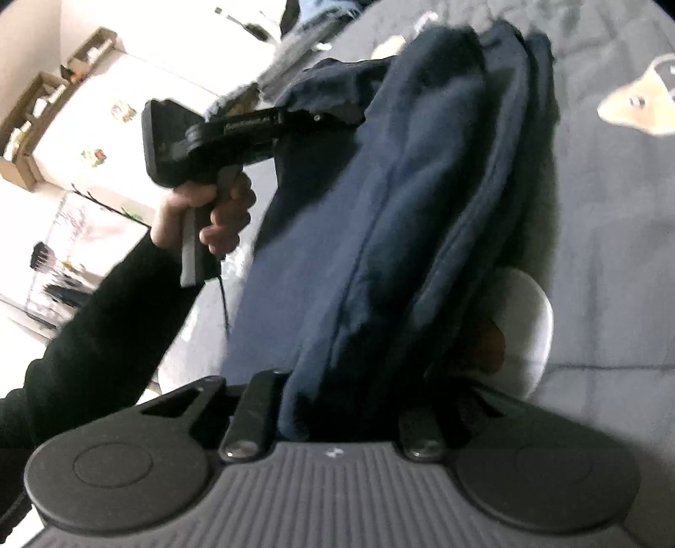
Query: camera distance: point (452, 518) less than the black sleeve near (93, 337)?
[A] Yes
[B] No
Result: [A]
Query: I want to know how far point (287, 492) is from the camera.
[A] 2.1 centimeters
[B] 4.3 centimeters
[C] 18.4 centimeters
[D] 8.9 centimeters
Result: [B]
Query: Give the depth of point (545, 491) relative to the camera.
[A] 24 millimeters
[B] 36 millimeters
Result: [B]
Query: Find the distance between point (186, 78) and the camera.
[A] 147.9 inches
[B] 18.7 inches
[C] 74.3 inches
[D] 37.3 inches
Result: [C]
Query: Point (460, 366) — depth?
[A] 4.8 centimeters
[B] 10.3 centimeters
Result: [B]
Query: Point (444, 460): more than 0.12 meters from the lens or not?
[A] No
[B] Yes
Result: [A]
